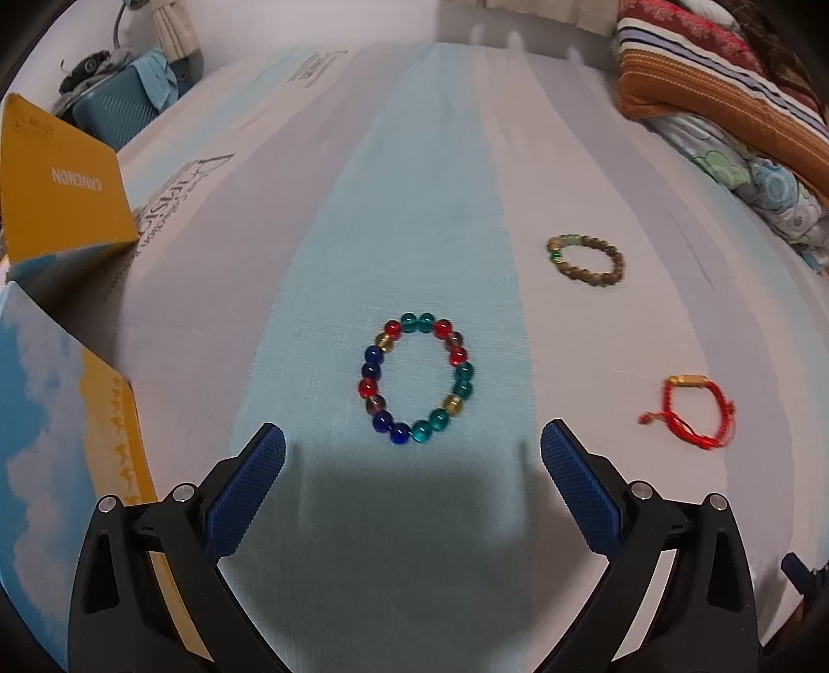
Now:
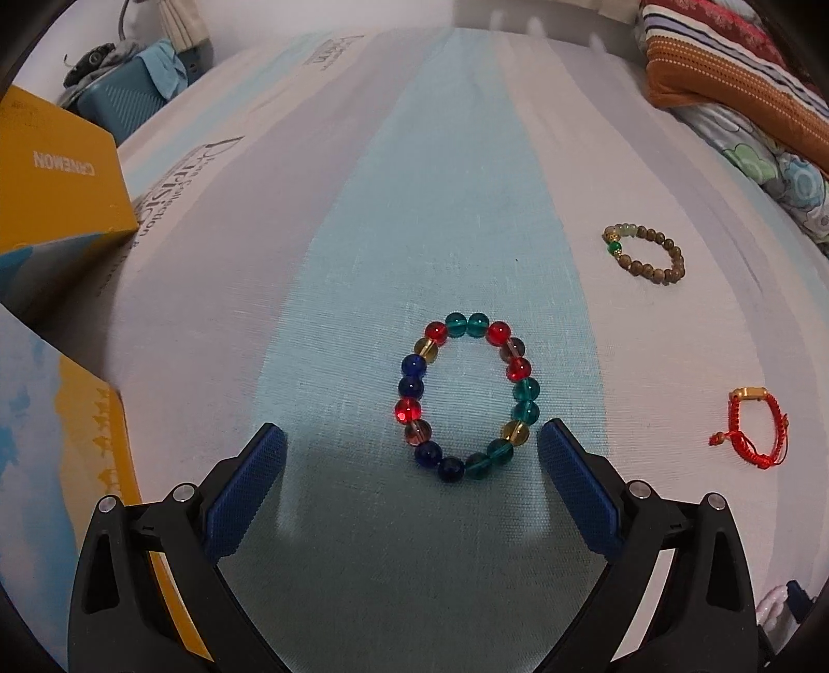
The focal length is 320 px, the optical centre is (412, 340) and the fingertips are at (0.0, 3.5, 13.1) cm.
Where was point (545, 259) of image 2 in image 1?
[489, 267]
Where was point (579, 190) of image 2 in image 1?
[530, 205]
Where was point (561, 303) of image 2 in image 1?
[499, 303]
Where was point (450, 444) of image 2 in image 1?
[400, 413]
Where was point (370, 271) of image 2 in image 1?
[341, 280]
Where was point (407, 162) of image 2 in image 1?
[378, 181]
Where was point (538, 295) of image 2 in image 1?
[480, 297]
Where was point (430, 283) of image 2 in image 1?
[390, 289]
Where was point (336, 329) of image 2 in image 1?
[312, 327]
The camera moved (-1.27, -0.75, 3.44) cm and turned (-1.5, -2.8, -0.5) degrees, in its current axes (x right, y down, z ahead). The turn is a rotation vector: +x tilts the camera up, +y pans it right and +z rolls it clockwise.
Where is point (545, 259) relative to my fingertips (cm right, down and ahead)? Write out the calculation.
Match in image 1: (489, 267)
Lens distortion: too large to triangulate
Depth by eye ≈ 15.7 cm
Right of the camera ≈ 7.2 cm
Down from the camera ≈ -4.4 cm
From the fingertips = (right, down, depth) - fingertips = (7.2, -4.4, 15.7) - (0.0, 3.5, 13.1) = (7.2, -7.9, 2.6) cm
Between the fingers? no
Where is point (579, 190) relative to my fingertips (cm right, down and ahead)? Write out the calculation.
Match in image 1: (530, 205)
Lens distortion: too large to triangulate
Depth by eye ≈ 19.4 cm
Right of the camera ≈ 12.4 cm
Down from the camera ≈ -11.1 cm
From the fingertips = (right, down, depth) - fingertips = (12.4, -11.1, 19.4) - (0.0, 3.5, 13.1) = (12.4, -14.6, 6.3) cm
Between the fingers? no
